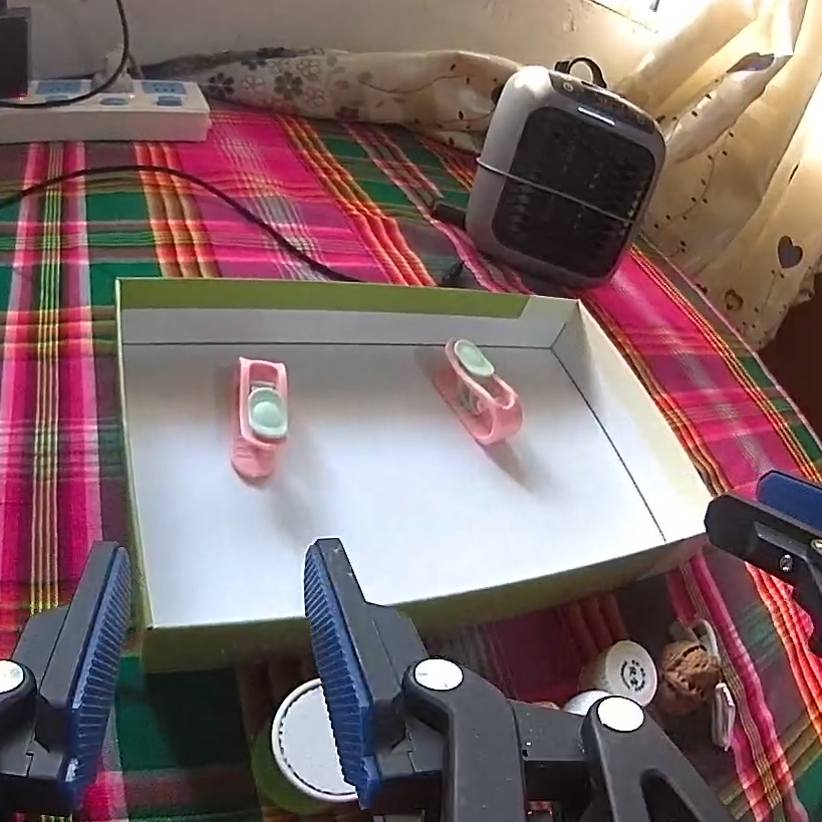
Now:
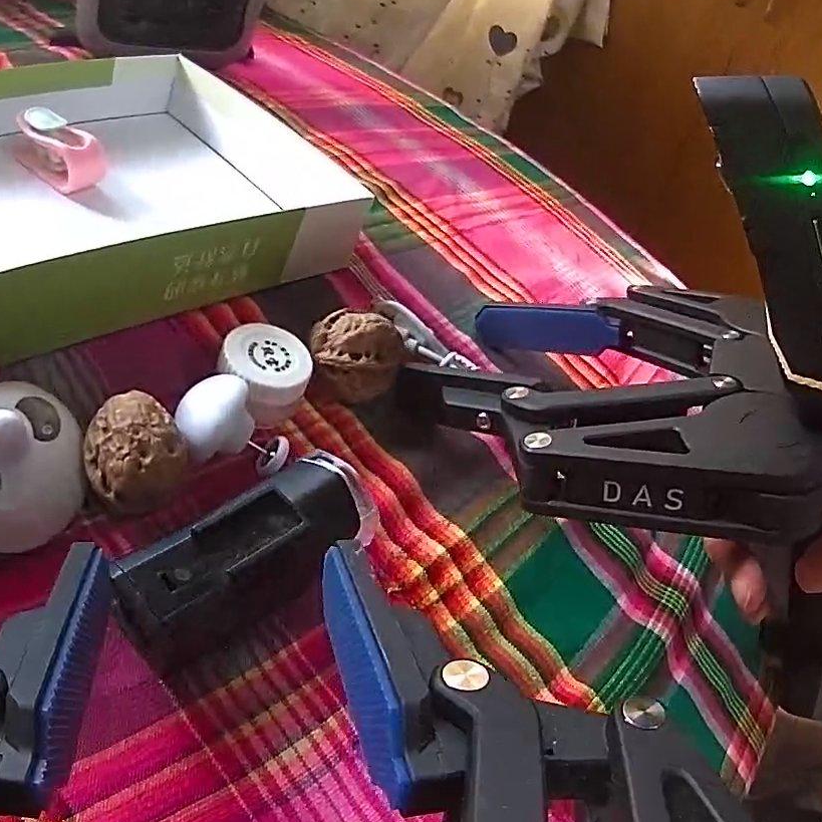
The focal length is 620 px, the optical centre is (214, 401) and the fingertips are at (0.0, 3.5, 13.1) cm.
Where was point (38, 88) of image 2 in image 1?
[458, 310]
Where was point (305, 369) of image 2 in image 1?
[652, 689]
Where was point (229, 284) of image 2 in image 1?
[608, 589]
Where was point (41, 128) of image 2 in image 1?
[472, 371]
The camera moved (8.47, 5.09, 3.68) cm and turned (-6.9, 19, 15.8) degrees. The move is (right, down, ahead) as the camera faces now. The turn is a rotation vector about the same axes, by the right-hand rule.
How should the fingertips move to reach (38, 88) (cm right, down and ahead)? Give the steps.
Same point in image 1: (458, 310)
Lens distortion: too large to triangulate
Estimated depth ≈ 25.5 cm
Right of the camera ≈ -8.2 cm
Down from the camera ≈ -14.6 cm
Offset = (right, down, depth) − fingertips = (-8.2, -14.6, 25.5) − (0.0, 3.5, 13.1) = (-8.2, -18.1, 12.4) cm
Would closing now pinch that exact spot? no
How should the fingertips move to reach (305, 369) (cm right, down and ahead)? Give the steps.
Same point in image 1: (652, 689)
Lens distortion: too large to triangulate
Estimated depth ≈ 17.5 cm
Right of the camera = (x − centre x) × depth / focal length = (305 − 214) × 17.5 / 620 = 2.6 cm
Down from the camera = (y − centre y) × depth / focal length = (369 − 401) × 17.5 / 620 = -0.9 cm
Offset = (right, down, depth) − fingertips = (2.6, -0.9, 17.5) − (0.0, 3.5, 13.1) = (2.6, -4.4, 4.4) cm
Would closing now pinch that exact spot? no
